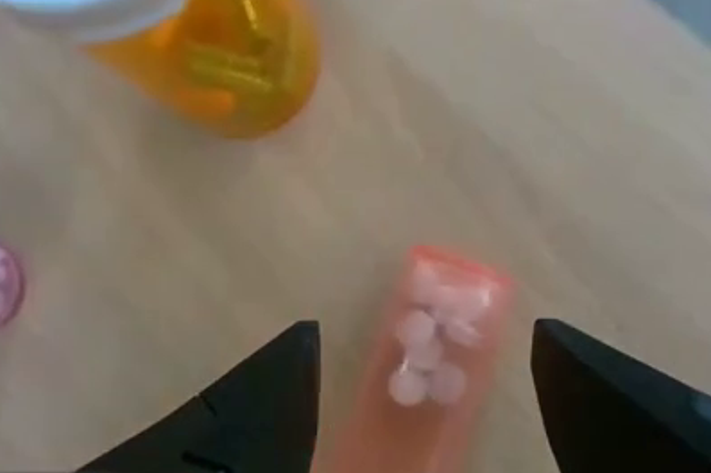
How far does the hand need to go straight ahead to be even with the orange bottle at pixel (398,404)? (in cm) Still 1.1 centimeters.
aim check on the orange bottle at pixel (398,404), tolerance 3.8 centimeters yep
